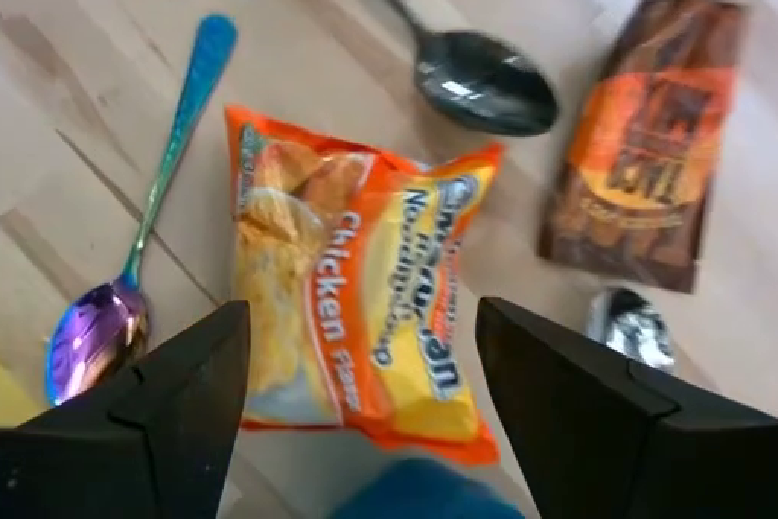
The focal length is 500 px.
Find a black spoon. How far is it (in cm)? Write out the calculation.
Position in the image: (483, 90)
Endpoints: (425, 99), (462, 31)
Apparent span = √((462 − 425)² + (99 − 31)²) = 77 px
True span ≈ 3.5 cm
Distance from the camera = focal length × true span / apparent span = 500 × 3.5 / 77 = 22.7 cm
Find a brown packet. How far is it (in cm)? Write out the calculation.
Position in the image: (643, 140)
Endpoints: (578, 117), (721, 148)
Apparent span = √((721 − 578)² + (148 − 117)²) = 146 px
True span ≈ 6.5 cm
Distance from the camera = focal length × true span / apparent span = 500 × 6.5 / 146 = 22.3 cm
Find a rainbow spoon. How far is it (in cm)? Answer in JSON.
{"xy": [140, 245], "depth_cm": 21.1}
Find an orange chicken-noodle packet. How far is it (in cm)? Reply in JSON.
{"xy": [353, 297], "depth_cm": 16.8}
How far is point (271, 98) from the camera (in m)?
0.223
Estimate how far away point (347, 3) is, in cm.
23.1
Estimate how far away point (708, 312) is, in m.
0.233
